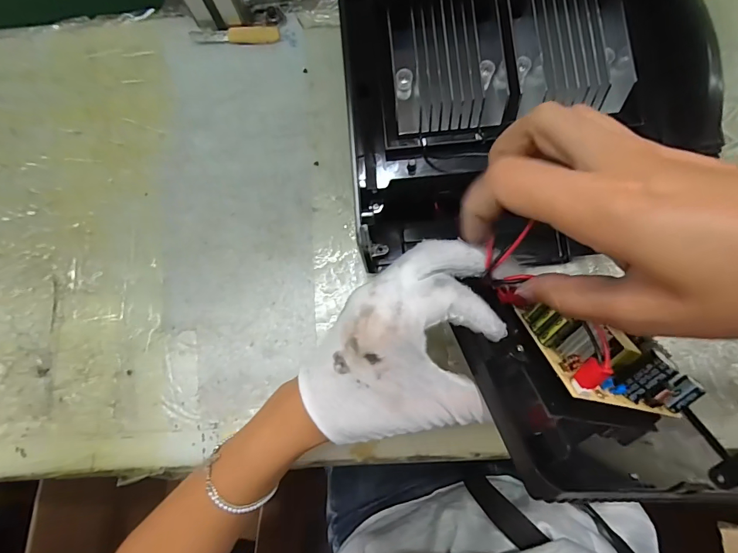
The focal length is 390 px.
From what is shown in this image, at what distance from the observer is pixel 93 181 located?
36.2 centimetres

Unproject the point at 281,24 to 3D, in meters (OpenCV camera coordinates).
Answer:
(-0.082, -0.238, 0.372)

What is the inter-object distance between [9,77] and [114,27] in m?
0.115

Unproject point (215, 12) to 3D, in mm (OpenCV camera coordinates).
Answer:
(-135, -233, 347)

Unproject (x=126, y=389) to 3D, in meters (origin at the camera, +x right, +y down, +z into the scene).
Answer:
(-0.204, 0.096, 0.332)

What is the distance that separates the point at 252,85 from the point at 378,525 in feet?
1.551

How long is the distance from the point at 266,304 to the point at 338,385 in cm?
15.7

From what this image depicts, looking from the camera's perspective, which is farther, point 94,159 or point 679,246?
point 94,159

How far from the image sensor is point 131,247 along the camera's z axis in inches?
13.88

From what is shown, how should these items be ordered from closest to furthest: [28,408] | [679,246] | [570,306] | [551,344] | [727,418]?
[679,246] → [570,306] → [551,344] → [727,418] → [28,408]

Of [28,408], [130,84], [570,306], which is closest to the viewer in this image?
[570,306]

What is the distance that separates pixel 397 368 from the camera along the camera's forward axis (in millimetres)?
191

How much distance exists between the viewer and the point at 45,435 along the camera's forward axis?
334mm

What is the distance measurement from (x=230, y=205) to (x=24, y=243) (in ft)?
0.627

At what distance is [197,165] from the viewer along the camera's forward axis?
1.181 ft

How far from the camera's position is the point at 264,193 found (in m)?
0.353

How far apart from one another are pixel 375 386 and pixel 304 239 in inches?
7.18

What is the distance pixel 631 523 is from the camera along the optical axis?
0.415 meters

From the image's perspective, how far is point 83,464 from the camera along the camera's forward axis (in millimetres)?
327

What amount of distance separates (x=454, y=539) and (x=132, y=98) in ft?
1.705

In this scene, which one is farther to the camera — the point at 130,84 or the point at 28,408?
the point at 130,84

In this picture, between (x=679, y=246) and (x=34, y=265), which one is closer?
(x=679, y=246)

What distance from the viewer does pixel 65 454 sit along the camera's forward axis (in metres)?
0.330
